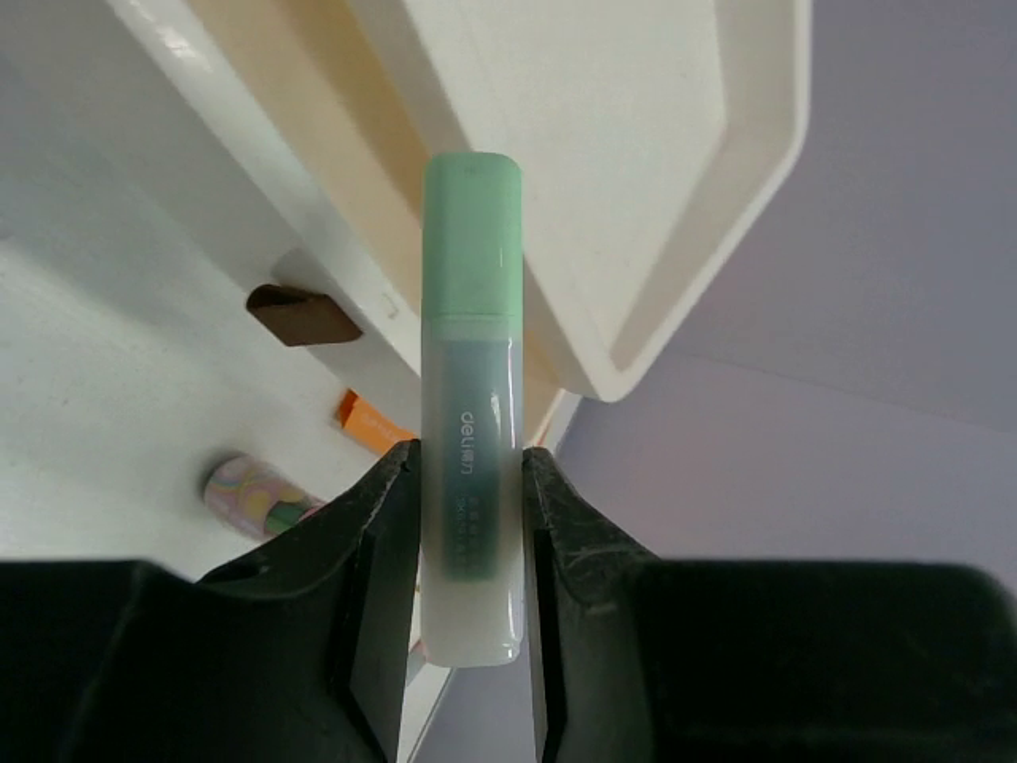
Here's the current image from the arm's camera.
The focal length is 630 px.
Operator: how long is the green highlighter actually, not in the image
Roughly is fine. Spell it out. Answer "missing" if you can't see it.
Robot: One hundred fourteen millimetres
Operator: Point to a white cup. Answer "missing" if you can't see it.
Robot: missing
